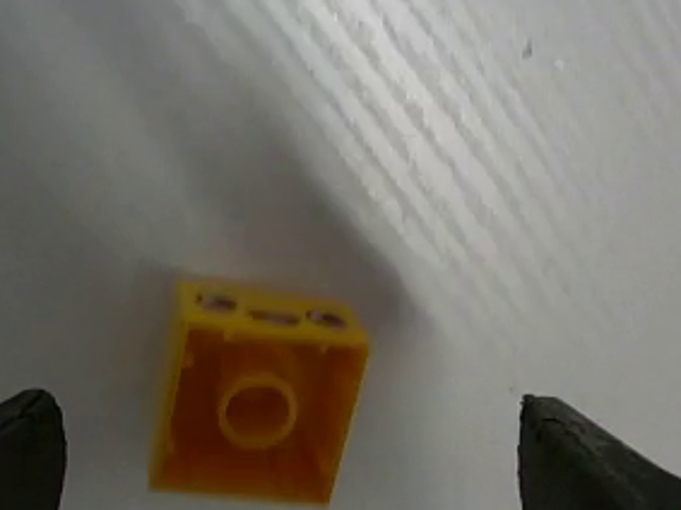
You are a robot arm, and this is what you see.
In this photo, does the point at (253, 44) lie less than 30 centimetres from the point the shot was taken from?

Yep.

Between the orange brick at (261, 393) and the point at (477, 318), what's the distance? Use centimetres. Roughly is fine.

Looks like 5 centimetres.

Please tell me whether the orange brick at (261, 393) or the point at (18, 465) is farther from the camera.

The orange brick at (261, 393) lies farther out.

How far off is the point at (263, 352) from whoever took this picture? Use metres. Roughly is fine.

The camera is 0.15 metres from the point at (263, 352).

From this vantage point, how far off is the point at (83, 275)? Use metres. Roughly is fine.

0.16 metres or so.

